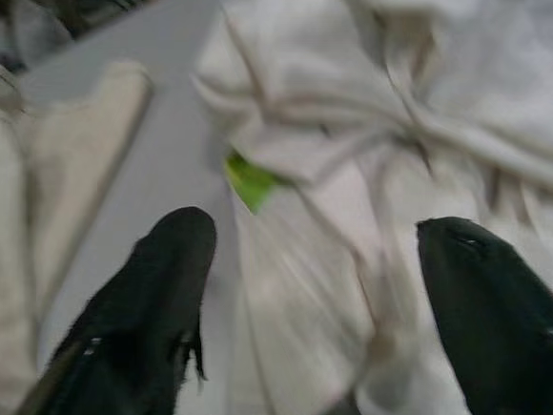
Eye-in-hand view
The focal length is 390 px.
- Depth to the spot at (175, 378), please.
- It's 7.2 centimeters away.
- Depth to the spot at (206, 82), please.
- It's 16.6 centimeters away.
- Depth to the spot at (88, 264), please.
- It's 23.4 centimeters away.
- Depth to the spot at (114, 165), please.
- It's 29.2 centimeters away.
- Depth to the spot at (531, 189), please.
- It's 13.6 centimeters away.
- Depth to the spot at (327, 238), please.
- It's 15.4 centimeters away.
